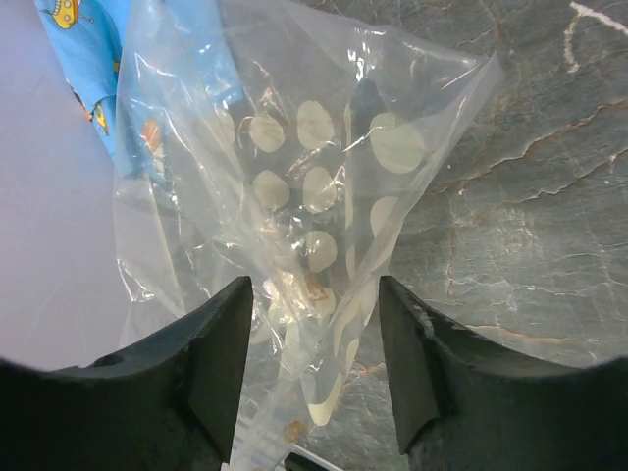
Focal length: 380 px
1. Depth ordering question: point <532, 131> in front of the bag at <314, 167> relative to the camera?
Yes.
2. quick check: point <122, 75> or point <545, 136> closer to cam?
It looks like point <545, 136> is nearer.
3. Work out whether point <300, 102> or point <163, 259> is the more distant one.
Point <163, 259> is deeper.
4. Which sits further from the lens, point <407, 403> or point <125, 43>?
Point <125, 43> is further away.
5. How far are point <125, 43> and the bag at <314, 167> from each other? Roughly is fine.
Close to 8 inches.
